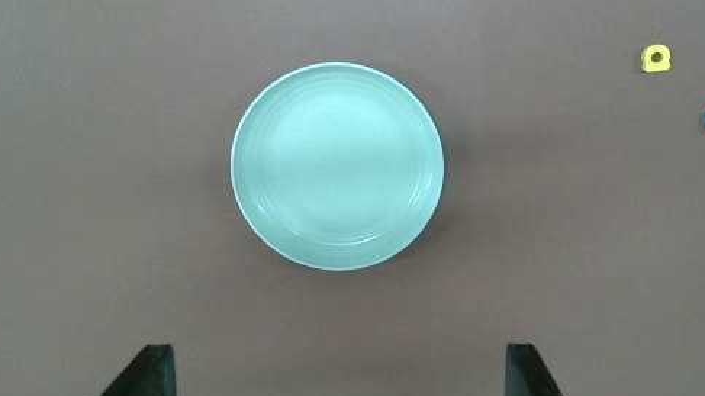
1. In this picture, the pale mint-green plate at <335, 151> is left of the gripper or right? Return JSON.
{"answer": "left"}
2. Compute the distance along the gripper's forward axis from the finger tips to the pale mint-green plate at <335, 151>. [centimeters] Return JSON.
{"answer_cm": 37.7}
